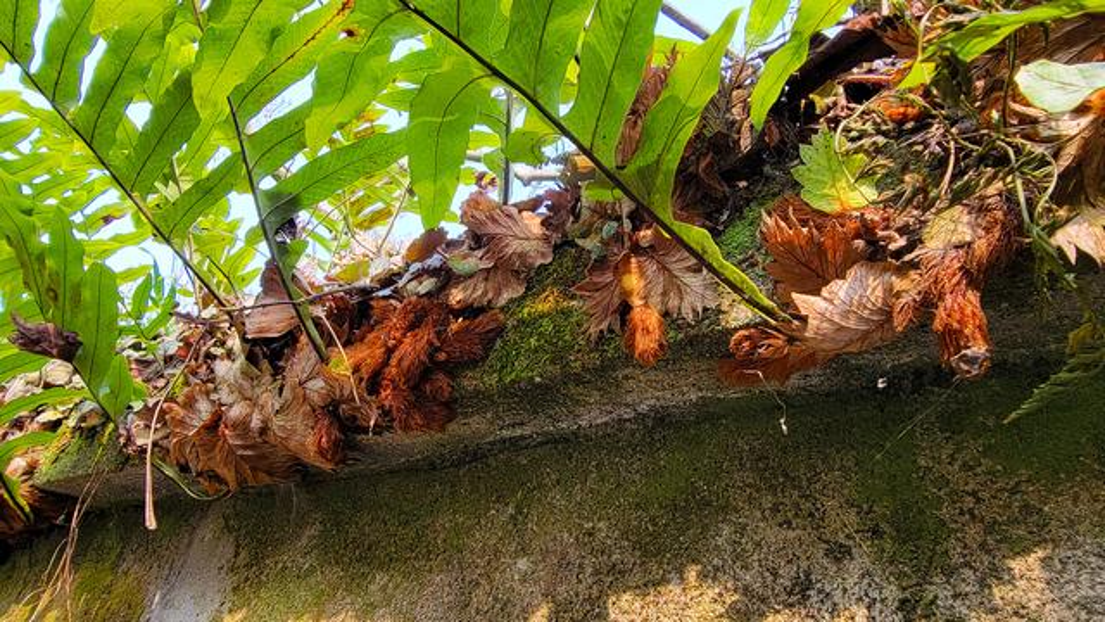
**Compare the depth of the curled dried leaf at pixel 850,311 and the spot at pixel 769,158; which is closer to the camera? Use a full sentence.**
The curled dried leaf at pixel 850,311 and the spot at pixel 769,158 differ in depth, and the closer of them is the curled dried leaf at pixel 850,311.

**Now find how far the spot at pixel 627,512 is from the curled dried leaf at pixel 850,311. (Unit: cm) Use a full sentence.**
Going straight from the curled dried leaf at pixel 850,311 to the spot at pixel 627,512 covers 46.5 cm.

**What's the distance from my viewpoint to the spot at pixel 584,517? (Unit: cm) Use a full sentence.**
The spot at pixel 584,517 appears at a camera distance of 132.4 cm.

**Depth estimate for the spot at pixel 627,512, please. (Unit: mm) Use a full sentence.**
The spot at pixel 627,512 has a depth from the camera of 1288 mm.

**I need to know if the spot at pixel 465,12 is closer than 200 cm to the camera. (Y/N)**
Y

